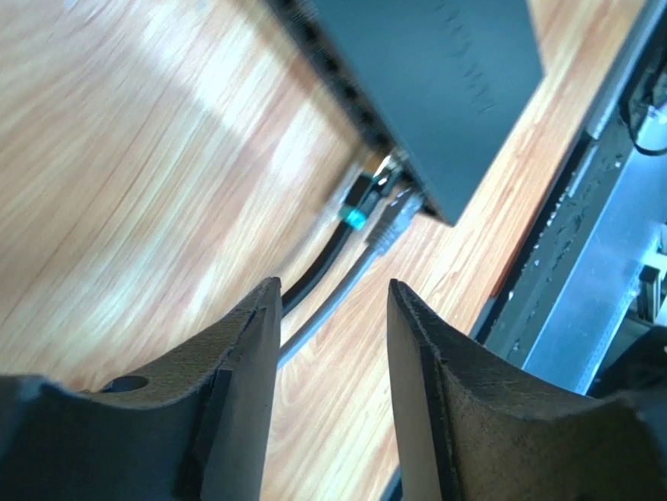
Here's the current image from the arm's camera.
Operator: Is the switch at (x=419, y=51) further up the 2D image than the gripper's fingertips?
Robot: yes
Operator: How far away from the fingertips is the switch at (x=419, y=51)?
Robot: ~3.9in
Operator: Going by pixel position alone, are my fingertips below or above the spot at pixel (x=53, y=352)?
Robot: above
